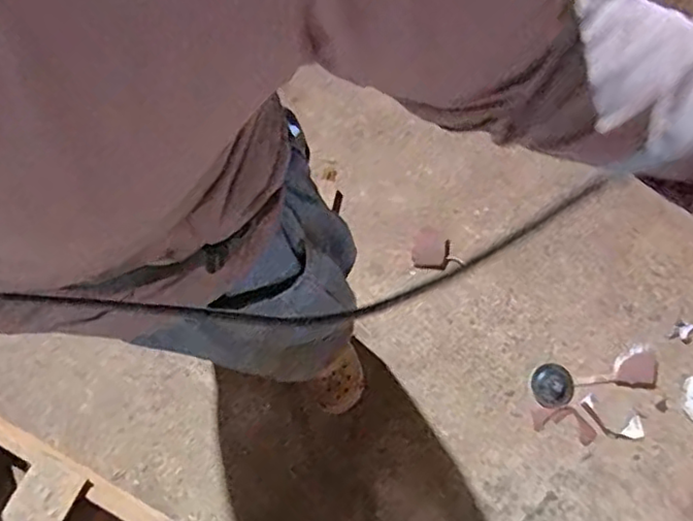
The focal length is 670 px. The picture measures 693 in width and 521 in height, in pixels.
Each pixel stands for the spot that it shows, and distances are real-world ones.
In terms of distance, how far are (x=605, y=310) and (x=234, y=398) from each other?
2.580 feet

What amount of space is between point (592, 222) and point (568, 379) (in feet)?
1.076

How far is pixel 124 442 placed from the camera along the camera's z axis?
1.355m

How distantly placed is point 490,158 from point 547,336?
37.9 cm

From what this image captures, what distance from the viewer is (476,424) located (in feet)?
4.411

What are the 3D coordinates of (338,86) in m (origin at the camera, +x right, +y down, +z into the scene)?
(-0.017, -0.379, 1.462)

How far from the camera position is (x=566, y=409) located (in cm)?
134.2

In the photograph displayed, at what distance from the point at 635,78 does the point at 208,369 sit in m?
1.192

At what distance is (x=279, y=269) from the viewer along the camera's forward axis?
0.566 meters

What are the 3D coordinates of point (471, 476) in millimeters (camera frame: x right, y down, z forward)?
(251, 431, 1334)

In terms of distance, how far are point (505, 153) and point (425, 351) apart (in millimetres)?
426

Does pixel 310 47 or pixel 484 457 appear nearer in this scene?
pixel 310 47

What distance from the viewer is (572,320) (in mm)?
1370

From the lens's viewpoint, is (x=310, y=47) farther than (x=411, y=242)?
No

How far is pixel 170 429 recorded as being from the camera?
1.347 m

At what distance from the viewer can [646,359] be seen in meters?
1.364

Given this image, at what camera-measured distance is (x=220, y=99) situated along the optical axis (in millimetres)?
257

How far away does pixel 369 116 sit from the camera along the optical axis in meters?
1.442

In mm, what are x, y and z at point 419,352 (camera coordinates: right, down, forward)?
(148, 187, 1363)

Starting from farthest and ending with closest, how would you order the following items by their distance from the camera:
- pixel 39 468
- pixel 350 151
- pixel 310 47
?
pixel 350 151, pixel 39 468, pixel 310 47

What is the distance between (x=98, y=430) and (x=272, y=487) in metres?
0.375

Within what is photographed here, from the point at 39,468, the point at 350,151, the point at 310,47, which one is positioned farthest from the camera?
the point at 350,151
